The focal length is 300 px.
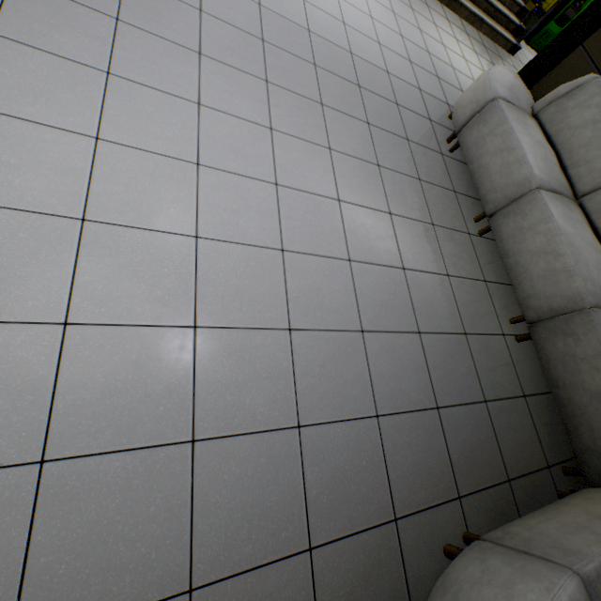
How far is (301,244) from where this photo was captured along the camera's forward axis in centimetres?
192

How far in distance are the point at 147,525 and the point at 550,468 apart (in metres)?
2.69

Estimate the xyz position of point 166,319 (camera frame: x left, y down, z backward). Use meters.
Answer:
(0.62, 0.09, -1.40)

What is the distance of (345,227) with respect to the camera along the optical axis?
84.9 inches

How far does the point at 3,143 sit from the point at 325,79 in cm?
246

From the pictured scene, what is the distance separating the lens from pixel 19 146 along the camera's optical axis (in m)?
1.38

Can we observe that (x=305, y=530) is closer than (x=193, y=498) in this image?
No

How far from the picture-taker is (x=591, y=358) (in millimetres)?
2123

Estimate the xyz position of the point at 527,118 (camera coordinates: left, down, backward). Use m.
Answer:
(-2.21, -1.77, -2.92)

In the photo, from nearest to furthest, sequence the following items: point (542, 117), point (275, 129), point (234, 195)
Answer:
point (234, 195)
point (275, 129)
point (542, 117)

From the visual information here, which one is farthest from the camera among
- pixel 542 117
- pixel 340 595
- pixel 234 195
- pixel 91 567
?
pixel 542 117

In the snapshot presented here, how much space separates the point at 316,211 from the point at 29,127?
1.56 metres

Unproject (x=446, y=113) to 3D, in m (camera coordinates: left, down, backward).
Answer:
(-1.79, -2.30, -3.69)

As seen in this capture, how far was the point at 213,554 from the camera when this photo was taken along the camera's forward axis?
3.84ft

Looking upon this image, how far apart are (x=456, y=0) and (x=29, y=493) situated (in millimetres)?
8108

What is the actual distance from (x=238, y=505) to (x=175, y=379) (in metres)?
0.59

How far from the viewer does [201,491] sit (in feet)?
4.01

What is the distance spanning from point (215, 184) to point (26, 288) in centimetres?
105

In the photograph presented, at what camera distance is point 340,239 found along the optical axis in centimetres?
209

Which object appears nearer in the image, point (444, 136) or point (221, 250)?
point (221, 250)

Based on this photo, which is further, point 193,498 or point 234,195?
point 234,195

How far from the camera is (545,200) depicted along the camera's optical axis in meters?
2.47

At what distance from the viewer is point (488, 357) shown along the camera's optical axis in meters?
2.37
